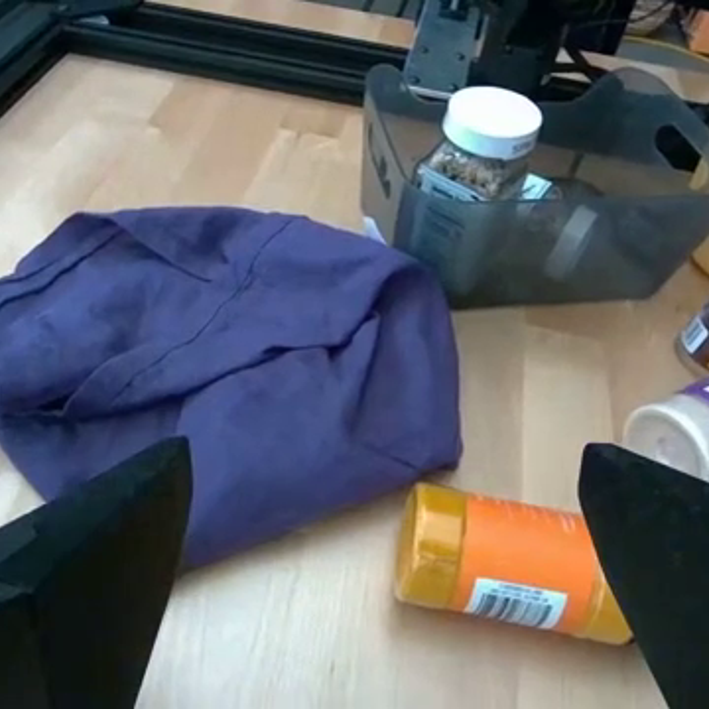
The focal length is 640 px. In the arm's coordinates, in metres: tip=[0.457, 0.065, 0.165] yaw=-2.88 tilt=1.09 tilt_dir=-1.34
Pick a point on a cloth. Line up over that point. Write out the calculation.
Cloth: pixel (209, 375)
Where the gripper would land: below the image
Error right in the image ≈ -0.051 m
Error up in the image ≈ 0.142 m
Image right, in the arm's axes = (cos(yaw), sin(yaw)) = (cos(-2.88), sin(-2.88)) = (-0.966, -0.259)
Image up, in the arm's axes = (-sin(yaw), cos(yaw)) = (0.259, -0.966)
Move = error right · image right + error up · image up = -0.051 · (-0.966, -0.259) + 0.142 · (0.259, -0.966) = (0.086, -0.124) m
New position = tip + move = (0.457, 0.065) + (0.086, -0.124) = (0.543, -0.059) m
Distance to move = √(0.086² + (-0.124)²) = 0.151 m
Already lined up (within 0.02 m)? 0.151 ≥ 0.02, so no
